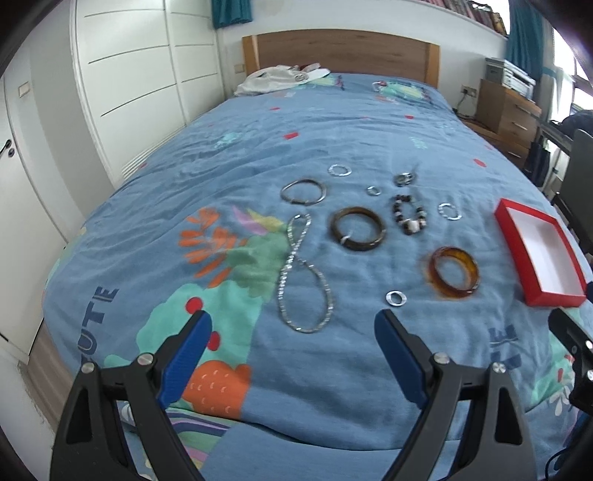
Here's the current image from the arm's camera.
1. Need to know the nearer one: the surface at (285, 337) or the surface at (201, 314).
surface at (201, 314)
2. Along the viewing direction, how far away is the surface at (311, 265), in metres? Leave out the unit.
0.266
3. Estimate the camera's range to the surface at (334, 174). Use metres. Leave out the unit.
0.387
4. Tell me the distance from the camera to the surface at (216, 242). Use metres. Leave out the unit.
0.303
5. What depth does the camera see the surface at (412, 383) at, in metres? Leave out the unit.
0.065
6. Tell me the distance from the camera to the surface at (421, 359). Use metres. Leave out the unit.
0.068
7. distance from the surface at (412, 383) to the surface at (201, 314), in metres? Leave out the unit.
0.102
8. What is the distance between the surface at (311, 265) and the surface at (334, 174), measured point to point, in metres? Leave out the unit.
0.201
